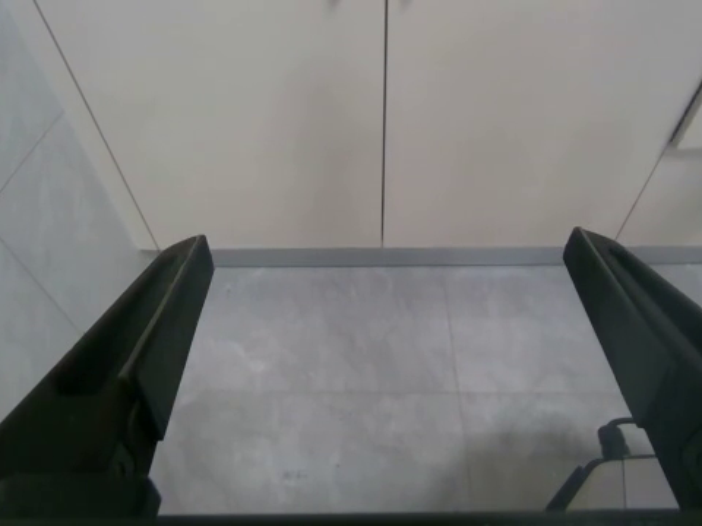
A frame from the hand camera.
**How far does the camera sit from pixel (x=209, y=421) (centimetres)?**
about 80.7 cm

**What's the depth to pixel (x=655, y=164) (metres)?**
about 0.723 m

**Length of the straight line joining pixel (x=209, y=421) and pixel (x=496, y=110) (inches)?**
about 26.6 in

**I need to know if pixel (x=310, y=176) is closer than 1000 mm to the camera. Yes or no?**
yes

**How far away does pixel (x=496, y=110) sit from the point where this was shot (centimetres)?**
about 65.6 cm

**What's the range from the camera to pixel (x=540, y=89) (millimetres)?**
about 632 mm

